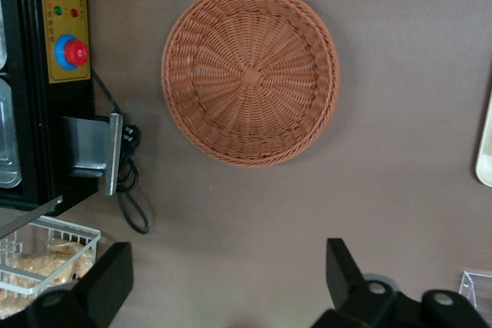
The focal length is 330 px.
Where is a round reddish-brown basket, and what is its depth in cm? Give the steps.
Position in the image: (250, 61)
Edges: (162, 74), (338, 74)
Span in the image = 338 - 162 = 176 px
Physical span: about 29.0 cm
Distance = focal length * physical span / span in the image = 330 * 29.0 / 176 = 54.4 cm
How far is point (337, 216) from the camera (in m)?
0.62
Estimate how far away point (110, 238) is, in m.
0.71
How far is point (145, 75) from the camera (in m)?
0.62
